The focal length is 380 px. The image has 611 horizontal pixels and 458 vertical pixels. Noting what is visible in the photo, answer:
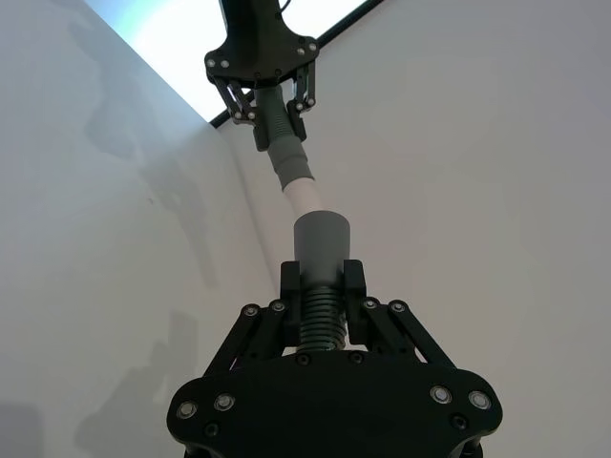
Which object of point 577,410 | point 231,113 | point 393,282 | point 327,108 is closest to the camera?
point 231,113

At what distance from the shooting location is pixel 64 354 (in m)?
0.239

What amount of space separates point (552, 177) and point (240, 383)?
53.3 centimetres

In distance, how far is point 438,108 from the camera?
60.4 centimetres

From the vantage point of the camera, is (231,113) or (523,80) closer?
(231,113)

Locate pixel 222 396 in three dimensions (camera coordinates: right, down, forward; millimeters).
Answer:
(-24, 48, 106)

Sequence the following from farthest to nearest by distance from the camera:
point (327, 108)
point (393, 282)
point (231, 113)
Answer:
1. point (327, 108)
2. point (393, 282)
3. point (231, 113)

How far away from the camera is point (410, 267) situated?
0.540 meters

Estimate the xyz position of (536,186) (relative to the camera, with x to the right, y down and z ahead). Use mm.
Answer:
(310, -57, 504)

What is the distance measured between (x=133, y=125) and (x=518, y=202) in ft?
1.696

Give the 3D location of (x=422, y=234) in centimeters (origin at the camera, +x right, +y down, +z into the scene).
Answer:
(16.9, 0.8, 55.0)

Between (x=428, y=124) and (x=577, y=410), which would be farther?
(x=428, y=124)

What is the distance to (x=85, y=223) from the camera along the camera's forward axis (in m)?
0.313

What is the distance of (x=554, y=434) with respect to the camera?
1.334 feet

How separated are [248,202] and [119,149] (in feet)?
0.859

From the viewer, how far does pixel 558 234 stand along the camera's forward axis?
1.554 ft

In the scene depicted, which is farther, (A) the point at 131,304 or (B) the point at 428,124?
(B) the point at 428,124

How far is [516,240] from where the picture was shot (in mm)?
493

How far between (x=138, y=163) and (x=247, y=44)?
231 mm

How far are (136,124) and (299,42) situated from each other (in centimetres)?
29.6

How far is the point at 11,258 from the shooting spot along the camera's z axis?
0.244m

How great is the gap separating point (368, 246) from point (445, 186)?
14.7 centimetres

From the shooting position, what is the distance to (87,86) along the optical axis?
0.431 m
